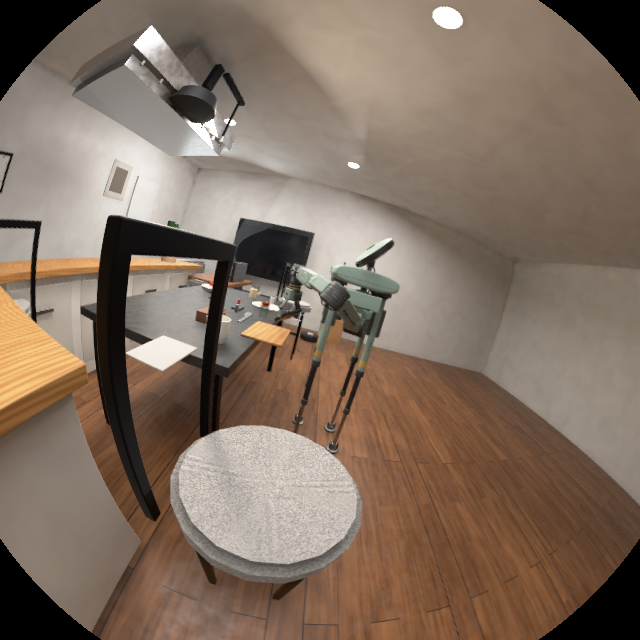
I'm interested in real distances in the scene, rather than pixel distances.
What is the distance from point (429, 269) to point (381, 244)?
400.8 cm

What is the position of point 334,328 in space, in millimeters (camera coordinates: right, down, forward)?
(259, 152, 4171)

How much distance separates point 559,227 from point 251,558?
436.6 cm

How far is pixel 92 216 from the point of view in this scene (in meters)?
1.990

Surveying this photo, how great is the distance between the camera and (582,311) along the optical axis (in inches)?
88.80

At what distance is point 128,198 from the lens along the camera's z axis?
2584mm

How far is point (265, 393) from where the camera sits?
6.782 feet

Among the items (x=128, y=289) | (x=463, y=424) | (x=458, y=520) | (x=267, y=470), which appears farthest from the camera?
(x=463, y=424)

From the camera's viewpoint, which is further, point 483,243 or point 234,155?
point 483,243

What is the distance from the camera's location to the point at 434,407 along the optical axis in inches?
101.96

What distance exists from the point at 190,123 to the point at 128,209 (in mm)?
2592

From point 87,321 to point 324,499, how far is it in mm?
2022

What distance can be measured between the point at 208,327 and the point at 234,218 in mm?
4715

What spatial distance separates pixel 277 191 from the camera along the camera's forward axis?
426.6cm

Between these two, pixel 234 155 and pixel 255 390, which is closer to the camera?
pixel 255 390

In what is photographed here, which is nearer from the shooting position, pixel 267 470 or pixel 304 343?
pixel 267 470

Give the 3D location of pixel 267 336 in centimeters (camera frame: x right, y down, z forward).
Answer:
(-27.3, 8.6, 119.3)

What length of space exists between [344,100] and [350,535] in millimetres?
2909

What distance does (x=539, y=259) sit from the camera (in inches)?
131.83

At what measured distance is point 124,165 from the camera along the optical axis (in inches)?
84.60

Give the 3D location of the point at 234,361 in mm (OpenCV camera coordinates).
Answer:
(-327, 159, 843)

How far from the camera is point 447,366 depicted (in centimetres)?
476.2

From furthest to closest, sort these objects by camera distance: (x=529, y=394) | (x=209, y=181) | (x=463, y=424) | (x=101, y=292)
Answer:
(x=209, y=181) → (x=529, y=394) → (x=463, y=424) → (x=101, y=292)
